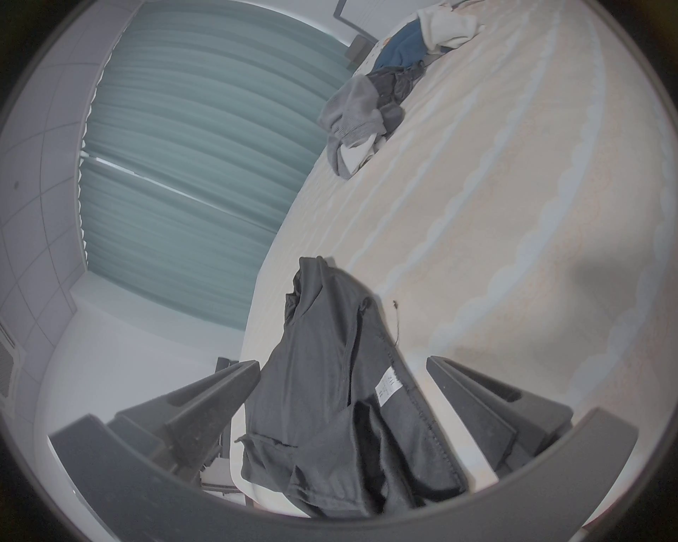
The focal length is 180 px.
Farther one, point 495,333 or point 329,307? Tell me briefly.
=> Point 329,307 is more distant.
Does the camera see point 335,258 from a shorter distance than point 198,182?
=> Yes
camera to point 310,349 longer than camera to point 337,314?
=> Yes
Need depth of point 416,181 from the camera. Tell me briefly.
=> About 19.7 centimetres.
How far would I have to move to get from point 310,349 to point 495,333 in a straight line? Tell me briefly.
=> Around 24.3 centimetres.
